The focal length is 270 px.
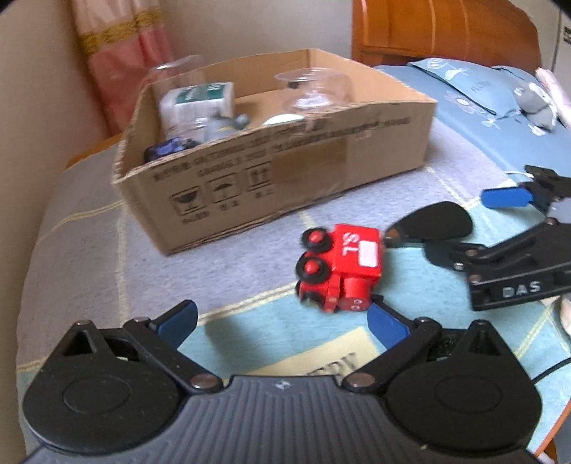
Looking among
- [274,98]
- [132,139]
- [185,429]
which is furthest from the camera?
[274,98]

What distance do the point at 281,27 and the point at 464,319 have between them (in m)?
1.079

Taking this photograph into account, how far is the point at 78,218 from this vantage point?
22.1 cm

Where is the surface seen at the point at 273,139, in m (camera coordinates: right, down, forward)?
(-0.006, -0.061, 0.151)

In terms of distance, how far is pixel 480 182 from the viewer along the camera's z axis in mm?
225

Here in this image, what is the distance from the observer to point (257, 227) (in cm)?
20.1

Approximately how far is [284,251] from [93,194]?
0.232 m

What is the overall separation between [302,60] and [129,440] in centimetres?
43.2

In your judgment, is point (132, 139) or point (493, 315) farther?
point (132, 139)

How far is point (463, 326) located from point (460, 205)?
10.5 cm

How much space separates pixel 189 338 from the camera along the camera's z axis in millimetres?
150

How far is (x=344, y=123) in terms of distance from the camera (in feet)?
0.528

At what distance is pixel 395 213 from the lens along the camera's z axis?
20.3 cm

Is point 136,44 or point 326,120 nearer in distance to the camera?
point 326,120

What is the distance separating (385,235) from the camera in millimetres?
178

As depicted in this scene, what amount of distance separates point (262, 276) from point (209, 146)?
0.290 feet

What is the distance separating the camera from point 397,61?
2.640 feet

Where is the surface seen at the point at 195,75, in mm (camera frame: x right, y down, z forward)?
(-118, -222, 295)

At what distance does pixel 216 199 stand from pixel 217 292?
6.1cm

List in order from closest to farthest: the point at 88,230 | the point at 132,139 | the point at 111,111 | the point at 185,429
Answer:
the point at 185,429
the point at 132,139
the point at 88,230
the point at 111,111

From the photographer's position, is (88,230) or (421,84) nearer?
(88,230)

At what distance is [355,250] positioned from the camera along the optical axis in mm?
148

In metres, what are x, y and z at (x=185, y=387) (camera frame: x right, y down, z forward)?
(-0.025, 0.038, 0.058)
